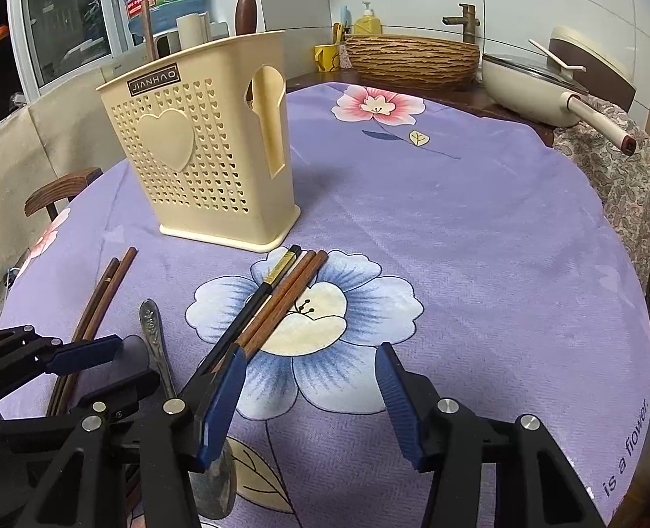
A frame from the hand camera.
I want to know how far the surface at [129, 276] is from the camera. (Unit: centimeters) 21.6
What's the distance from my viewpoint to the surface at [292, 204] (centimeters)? 24.3
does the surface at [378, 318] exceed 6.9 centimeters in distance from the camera Yes
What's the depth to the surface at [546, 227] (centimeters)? 20.8
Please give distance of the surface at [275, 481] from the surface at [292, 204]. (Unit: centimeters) 20.2
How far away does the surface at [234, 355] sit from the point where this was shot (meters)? 0.103
